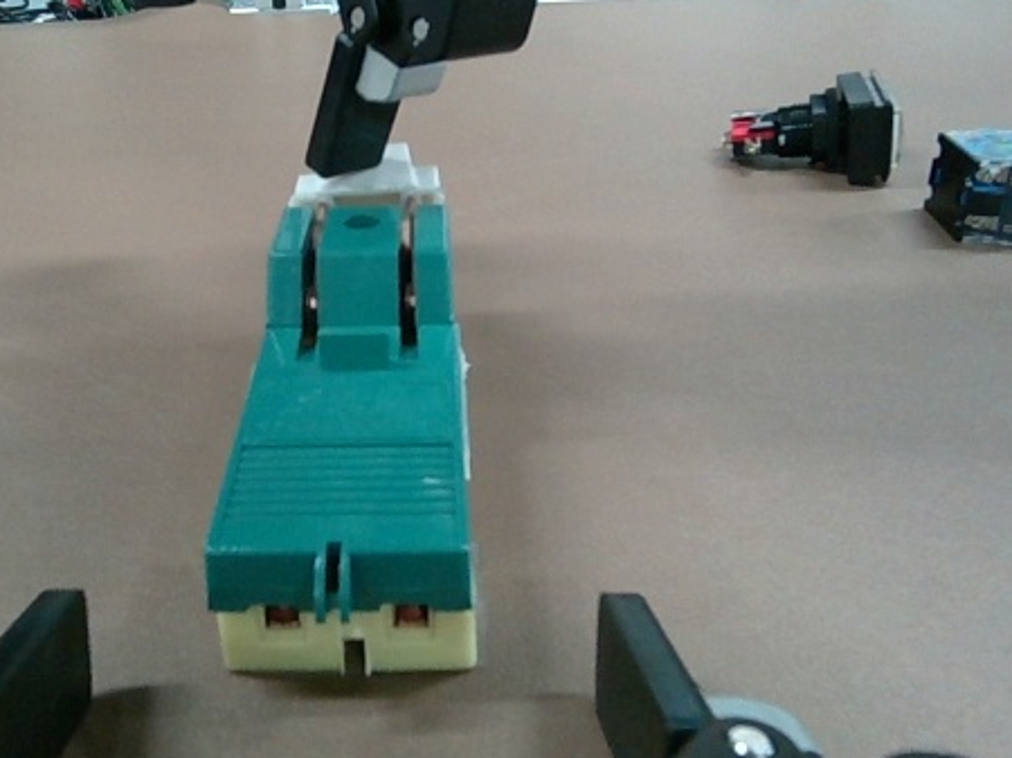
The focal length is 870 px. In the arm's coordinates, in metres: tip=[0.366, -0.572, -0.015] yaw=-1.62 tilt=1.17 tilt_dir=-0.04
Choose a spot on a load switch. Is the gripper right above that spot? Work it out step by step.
Load switch: at (342, 462)
Where the gripper would land: (341, 643)
Gap right in the image ≈ 0.003 m
Gap up in the image ≈ 0.010 m
Image right, in the arm's axes = (cos(yaw), sin(yaw)) = (cos(-1.62), sin(-1.62)) = (-0.049, -0.999)
Image up, in the arm's axes = (-sin(yaw), cos(yaw)) = (0.999, -0.049)
Move = gap right * image right + gap up * image up = 0.003 * (-0.049, -0.999) + 0.010 * (0.999, -0.049) = (0.010, -0.003) m
New position = tip + move = (0.366, -0.572) + (0.010, -0.003) = (0.376, -0.575) m
Length of the move = sqrt(0.010^2 + (-0.003)^2) = 0.010 m
Lined up (within 0.02 m)? 0.010 < 0.02, so yes
